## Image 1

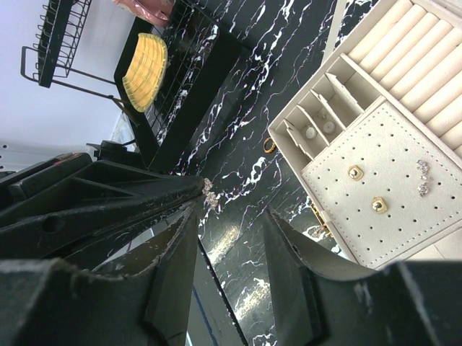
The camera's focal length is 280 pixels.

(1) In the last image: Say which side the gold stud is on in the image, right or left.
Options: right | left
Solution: right
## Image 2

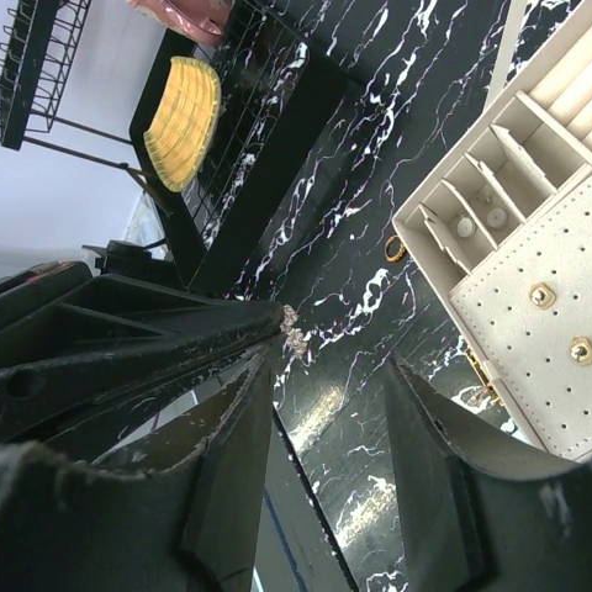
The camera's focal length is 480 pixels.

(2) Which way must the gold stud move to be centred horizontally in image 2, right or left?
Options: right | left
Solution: left
